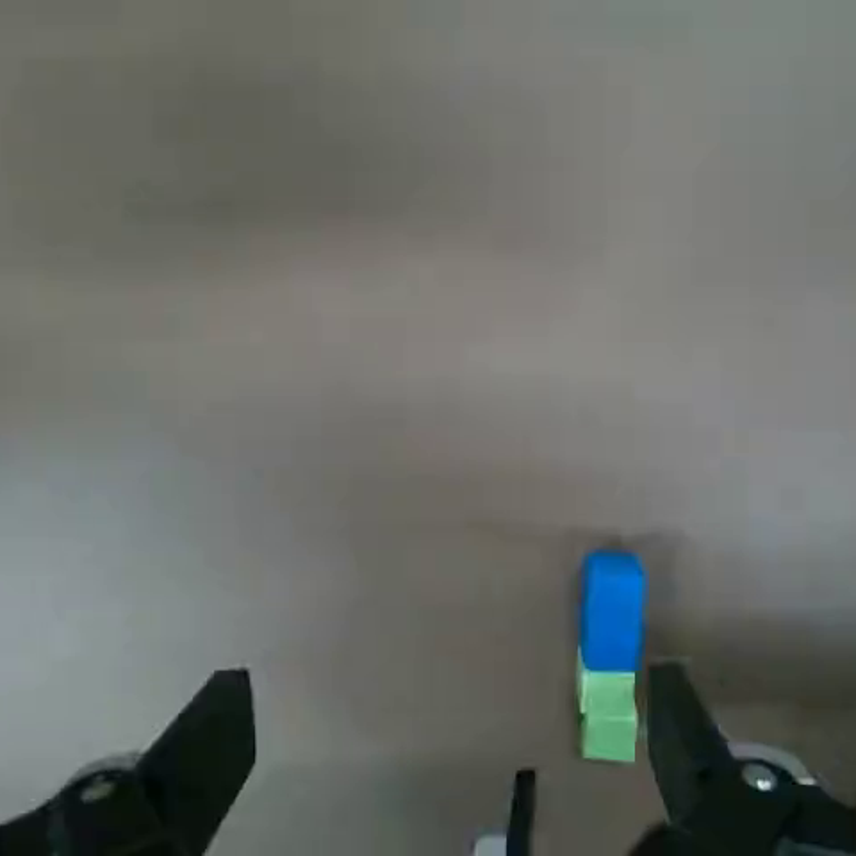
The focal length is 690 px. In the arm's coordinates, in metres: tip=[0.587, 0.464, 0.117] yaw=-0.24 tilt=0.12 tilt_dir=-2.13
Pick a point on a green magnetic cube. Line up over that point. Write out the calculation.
Green magnetic cube: at (609, 735)
Where the gripper would land: (483, 510)
Gap right in the picture ~ 0.047 m
Gap up in the picture ~ -0.081 m
Picture right, in the arm's axes = (cos(yaw), sin(yaw)) = (cos(-0.24), sin(-0.24)) = (0.971, -0.238)
Picture up, in the arm's axes = (-sin(yaw), cos(yaw)) = (0.238, 0.971)
Move = gap right * picture right + gap up * picture up = 0.047 * (0.971, -0.238) + (-0.081) * (0.238, 0.971) = (0.026, -0.090) m
Goal = tip + move = (0.587, 0.464) + (0.026, -0.090) = (0.613, 0.374) m
Length of the move = sqrt(0.026**2 + (-0.090)**2) = 0.094 m
Lined up already (within 0.02 m)? 0.094 >= 0.02, so no
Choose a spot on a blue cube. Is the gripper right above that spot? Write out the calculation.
Blue cube: at (609, 610)
Where the gripper would land: (483, 510)
Gap right in the picture ~ 0.045 m
Gap up in the picture ~ -0.027 m
Picture right, in the arm's axes = (cos(yaw), sin(yaw)) = (cos(-0.24), sin(-0.24)) = (0.971, -0.238)
Picture up, in the arm's axes = (-sin(yaw), cos(yaw)) = (0.238, 0.971)
Move = gap right * picture right + gap up * picture up = 0.045 * (0.971, -0.238) + (-0.027) * (0.238, 0.971) = (0.037, -0.037) m
Goal = tip + move = (0.587, 0.464) + (0.037, -0.037) = (0.624, 0.427) m
Length of the move = sqrt(0.037**2 + (-0.037)**2) = 0.052 m
Lined up (within 0.02 m)? 0.052 >= 0.02, so no
